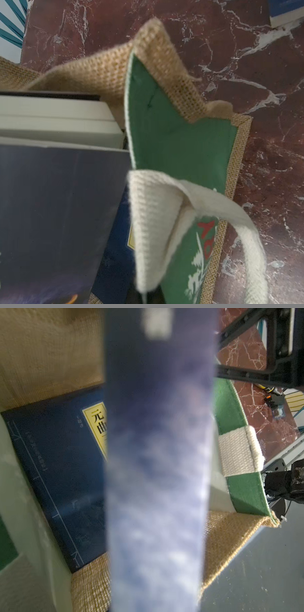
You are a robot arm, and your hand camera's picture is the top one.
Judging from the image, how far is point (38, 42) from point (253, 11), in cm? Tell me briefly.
Measured in 3D, the distance from point (38, 42) to point (253, 11) is 45.0 centimetres.

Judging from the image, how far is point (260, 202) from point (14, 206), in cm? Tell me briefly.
Measured in 3D, the distance from point (260, 202) to point (14, 206) is 25.1 centimetres.

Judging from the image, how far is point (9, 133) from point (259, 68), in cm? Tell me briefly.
Measured in 3D, the distance from point (9, 133) to point (259, 68) is 27.3 centimetres.

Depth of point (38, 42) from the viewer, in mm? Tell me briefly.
The estimated depth of point (38, 42) from the camera is 511 millimetres.

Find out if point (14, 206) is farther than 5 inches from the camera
No

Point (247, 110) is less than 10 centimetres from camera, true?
No

